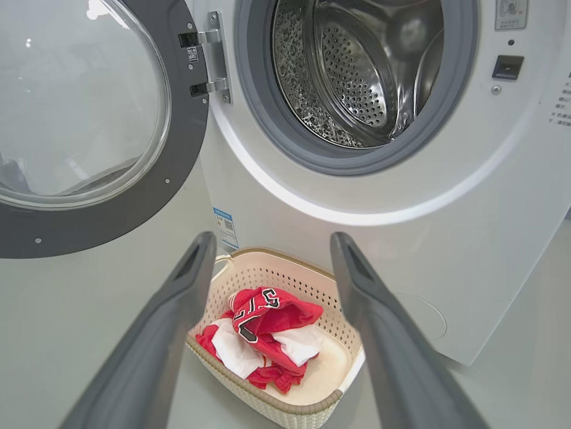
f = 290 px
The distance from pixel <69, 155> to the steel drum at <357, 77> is twenty-five inches.
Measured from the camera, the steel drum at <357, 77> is twenty-eight inches away.
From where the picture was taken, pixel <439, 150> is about fourteen inches away.
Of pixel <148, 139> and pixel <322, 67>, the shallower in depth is pixel <148, 139>.
